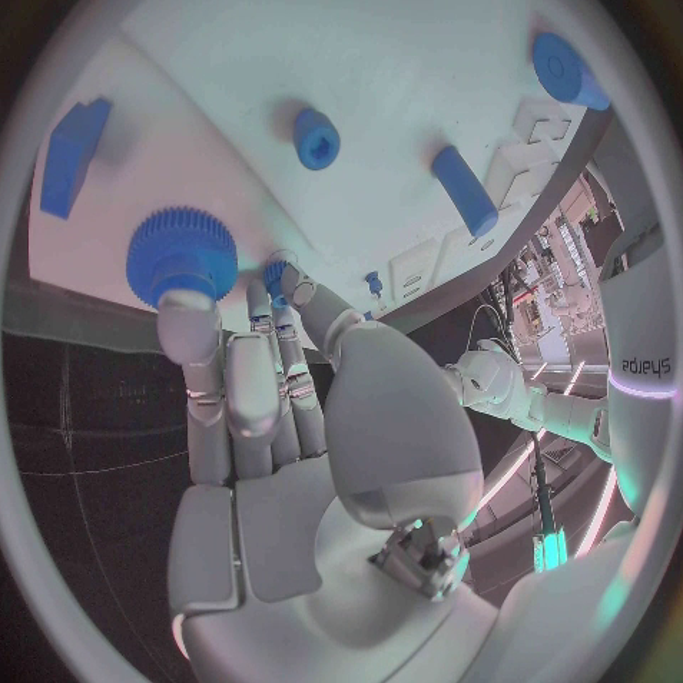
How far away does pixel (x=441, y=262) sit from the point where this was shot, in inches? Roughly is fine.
Approx. 8 in.

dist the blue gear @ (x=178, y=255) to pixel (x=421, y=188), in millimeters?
Approx. 126 mm.

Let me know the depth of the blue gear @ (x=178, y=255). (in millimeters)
Approx. 63 mm.

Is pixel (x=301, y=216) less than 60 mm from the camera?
Nope.

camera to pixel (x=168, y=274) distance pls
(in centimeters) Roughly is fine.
Approx. 6 cm.

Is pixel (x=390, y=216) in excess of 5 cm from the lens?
Yep.

